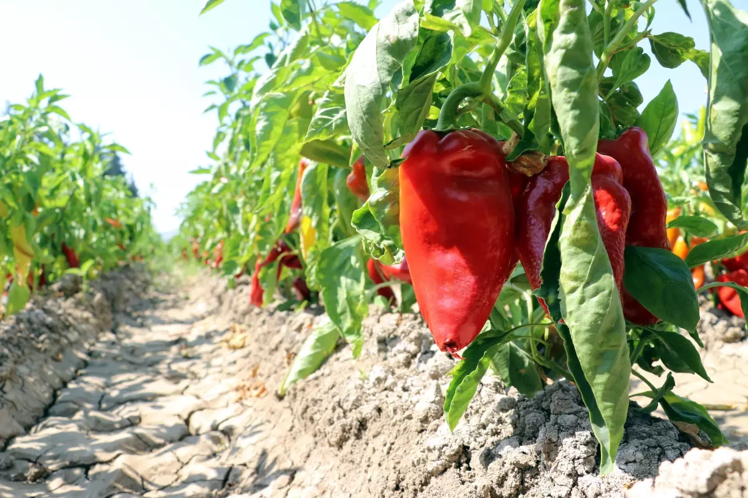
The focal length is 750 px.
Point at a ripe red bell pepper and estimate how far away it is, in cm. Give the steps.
Pixel: (455, 230)
Endpoints: (453, 131), (457, 355)
Size in the image = √((457 − 453)² + (355 − 131)²) = 224 px
Physical size ≈ 12.6 cm
Depth = focal length × physical size / size in the image = 750 × 12.6 / 224 = 42.2 cm
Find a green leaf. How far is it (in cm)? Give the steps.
Pixel: (345, 287)
Endpoints: (340, 241), (354, 356)
Size in the image = √((354 − 340)² + (356 − 241)²) = 116 px
Physical size ≈ 9.8 cm
Depth = focal length × physical size / size in the image = 750 × 9.8 / 116 = 63.4 cm
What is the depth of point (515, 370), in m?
0.617
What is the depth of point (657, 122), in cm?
52.2
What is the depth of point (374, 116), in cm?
38.4
